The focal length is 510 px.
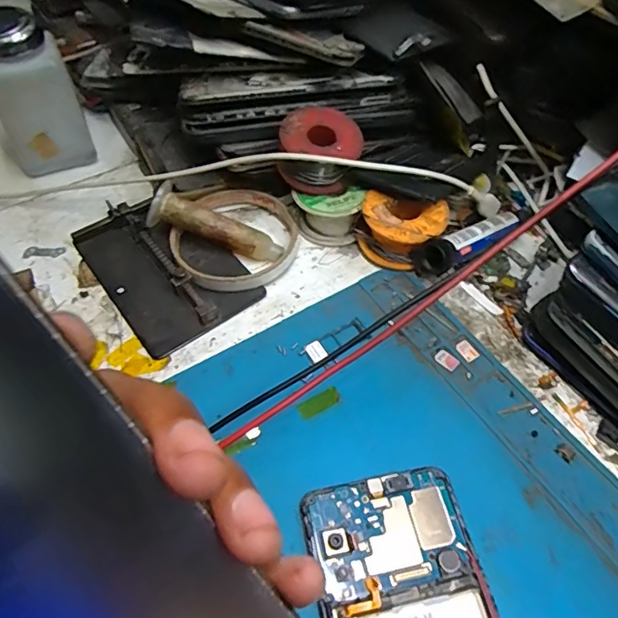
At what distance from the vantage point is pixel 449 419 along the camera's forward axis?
0.271 metres

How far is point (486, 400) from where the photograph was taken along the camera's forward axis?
0.910 ft

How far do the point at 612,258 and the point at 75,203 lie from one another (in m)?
0.345

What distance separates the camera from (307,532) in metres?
0.234

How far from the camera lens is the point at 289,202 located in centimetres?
36.3

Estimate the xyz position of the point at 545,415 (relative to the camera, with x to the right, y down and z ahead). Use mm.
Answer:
(127, 57, 274)

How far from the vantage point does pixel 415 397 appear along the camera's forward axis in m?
0.279

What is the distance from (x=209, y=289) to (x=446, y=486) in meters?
0.176

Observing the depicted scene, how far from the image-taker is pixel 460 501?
247 millimetres

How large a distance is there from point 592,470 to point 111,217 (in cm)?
32.5

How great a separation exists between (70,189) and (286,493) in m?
0.278

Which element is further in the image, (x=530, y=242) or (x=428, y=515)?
(x=530, y=242)

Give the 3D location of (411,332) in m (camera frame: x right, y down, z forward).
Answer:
(0.060, 0.014, 0.301)

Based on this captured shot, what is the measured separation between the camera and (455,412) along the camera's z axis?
0.273 meters

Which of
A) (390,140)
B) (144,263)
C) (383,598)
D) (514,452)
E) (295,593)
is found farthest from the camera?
(390,140)

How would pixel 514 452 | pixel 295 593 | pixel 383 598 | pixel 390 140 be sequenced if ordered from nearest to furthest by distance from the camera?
pixel 295 593
pixel 383 598
pixel 514 452
pixel 390 140

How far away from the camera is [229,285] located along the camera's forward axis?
314 mm

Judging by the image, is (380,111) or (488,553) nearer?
(488,553)

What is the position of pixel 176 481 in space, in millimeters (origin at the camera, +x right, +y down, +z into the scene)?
(-22, 29, 85)

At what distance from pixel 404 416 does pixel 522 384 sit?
70 millimetres

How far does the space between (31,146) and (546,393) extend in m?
0.383

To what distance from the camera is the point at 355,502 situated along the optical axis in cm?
24.0

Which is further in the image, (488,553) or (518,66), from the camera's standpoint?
(518,66)
